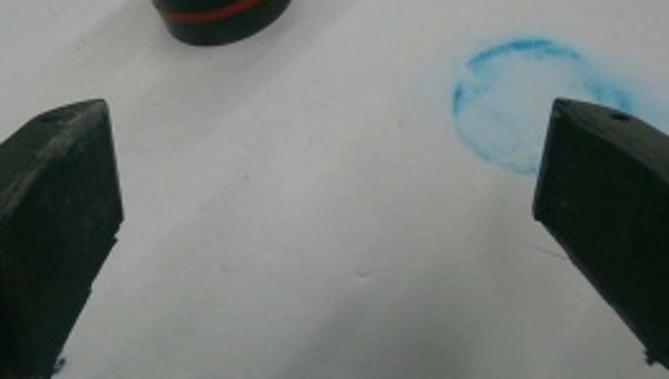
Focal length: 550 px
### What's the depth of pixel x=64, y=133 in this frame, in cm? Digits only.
8.4

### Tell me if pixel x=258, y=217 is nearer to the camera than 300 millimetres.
Yep

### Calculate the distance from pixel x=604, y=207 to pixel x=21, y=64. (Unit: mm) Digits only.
211

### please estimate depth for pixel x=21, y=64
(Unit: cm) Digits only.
20.9

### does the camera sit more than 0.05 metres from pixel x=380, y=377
Yep

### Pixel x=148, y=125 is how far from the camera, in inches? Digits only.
7.0

